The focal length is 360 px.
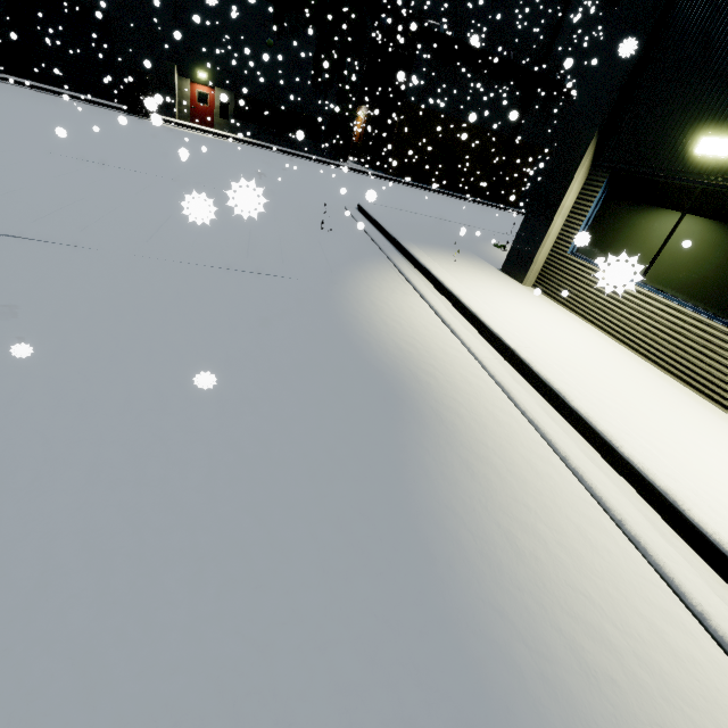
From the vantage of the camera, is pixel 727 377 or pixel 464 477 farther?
pixel 727 377

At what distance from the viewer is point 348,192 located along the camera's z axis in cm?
1591

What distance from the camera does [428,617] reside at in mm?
1900

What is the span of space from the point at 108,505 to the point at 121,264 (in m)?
3.65

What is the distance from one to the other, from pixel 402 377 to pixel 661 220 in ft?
16.5

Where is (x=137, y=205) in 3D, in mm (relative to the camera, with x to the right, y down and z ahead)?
(-4254, -2975, 6824)

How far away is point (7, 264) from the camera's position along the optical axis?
3.89 meters

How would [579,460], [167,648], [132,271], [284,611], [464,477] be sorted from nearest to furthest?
[167,648], [284,611], [464,477], [579,460], [132,271]

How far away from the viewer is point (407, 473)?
2.73 metres

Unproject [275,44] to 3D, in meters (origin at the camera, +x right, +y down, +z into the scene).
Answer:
(-5.69, -20.59, 23.48)

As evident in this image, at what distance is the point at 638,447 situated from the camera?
324cm

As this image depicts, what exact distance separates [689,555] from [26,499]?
13.9ft

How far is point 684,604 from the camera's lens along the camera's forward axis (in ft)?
7.72

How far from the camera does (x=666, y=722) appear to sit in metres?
1.75

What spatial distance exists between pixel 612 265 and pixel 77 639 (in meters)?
2.50

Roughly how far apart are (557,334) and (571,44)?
113 feet

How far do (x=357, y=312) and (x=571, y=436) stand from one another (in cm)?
297

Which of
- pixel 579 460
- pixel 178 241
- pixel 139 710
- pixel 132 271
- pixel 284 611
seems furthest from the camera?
pixel 178 241

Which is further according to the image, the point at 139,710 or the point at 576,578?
the point at 576,578

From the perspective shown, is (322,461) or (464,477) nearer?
(322,461)

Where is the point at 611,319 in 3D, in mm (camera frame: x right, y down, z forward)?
(4110, -746, 6047)

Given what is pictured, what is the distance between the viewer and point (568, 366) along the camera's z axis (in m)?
4.55

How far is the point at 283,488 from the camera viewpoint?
7.72 ft
